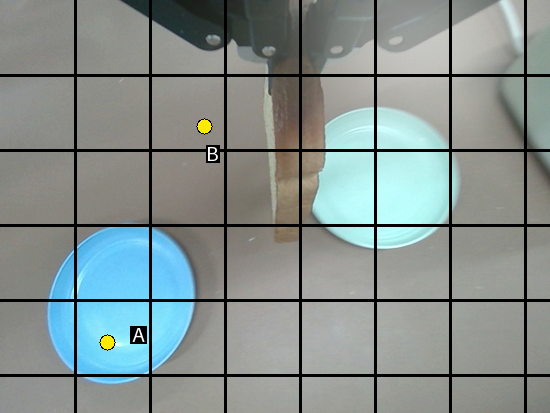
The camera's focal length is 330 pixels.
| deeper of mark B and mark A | mark B |
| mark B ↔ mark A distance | 33.2cm |
